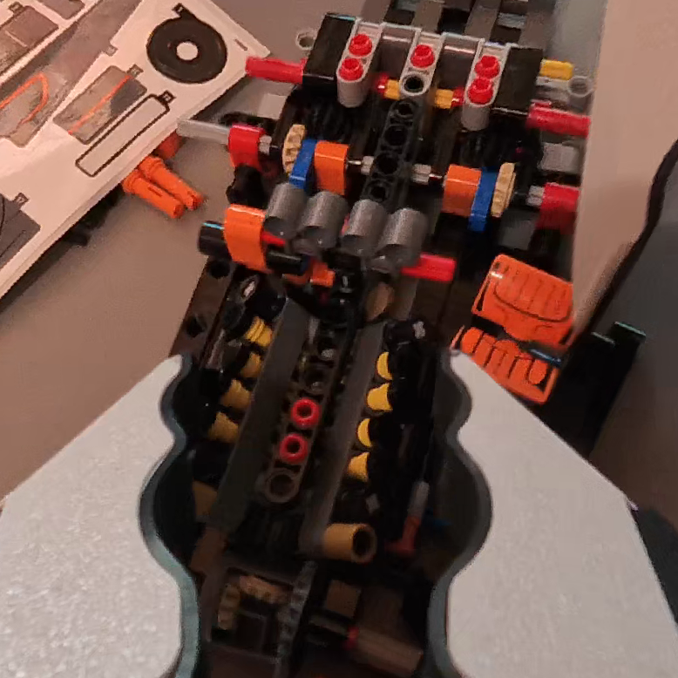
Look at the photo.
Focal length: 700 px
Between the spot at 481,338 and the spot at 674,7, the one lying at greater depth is the spot at 481,338.
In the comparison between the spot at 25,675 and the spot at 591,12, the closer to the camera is the spot at 25,675.
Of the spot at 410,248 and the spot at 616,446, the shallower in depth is the spot at 410,248.
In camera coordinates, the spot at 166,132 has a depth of 0.213 meters.
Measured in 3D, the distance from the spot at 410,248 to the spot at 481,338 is 0.034 meters.
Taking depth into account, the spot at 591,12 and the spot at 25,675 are 0.243 meters apart.
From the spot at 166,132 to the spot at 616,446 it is 0.152 meters.
